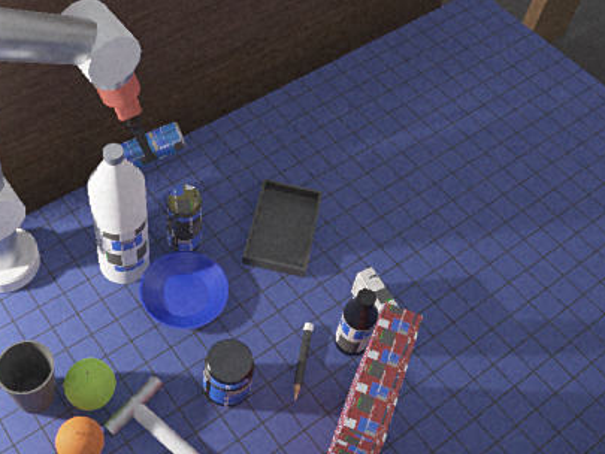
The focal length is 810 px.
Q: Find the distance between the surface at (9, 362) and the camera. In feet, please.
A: roughly 4.0ft
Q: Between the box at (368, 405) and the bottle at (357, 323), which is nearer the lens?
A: the box
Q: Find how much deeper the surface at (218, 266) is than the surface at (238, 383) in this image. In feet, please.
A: roughly 0.6ft
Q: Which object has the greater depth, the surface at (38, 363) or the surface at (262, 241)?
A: the surface at (262, 241)
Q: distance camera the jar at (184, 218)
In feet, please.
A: roughly 4.4ft
